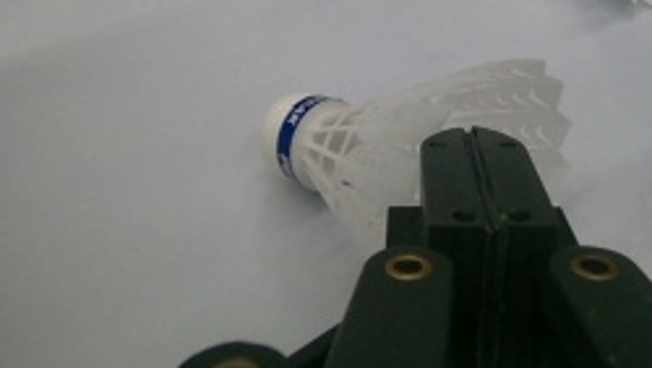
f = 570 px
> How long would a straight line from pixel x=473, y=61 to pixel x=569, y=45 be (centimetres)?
3.6
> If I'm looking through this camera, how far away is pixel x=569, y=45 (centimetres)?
19.0
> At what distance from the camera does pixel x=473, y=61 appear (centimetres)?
19.3
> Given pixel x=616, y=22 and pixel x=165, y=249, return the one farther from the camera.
pixel x=616, y=22
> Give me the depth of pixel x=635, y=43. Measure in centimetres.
18.5
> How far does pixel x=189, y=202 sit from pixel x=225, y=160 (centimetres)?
1.7
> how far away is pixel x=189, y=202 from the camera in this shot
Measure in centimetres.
17.6
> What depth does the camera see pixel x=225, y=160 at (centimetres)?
18.4
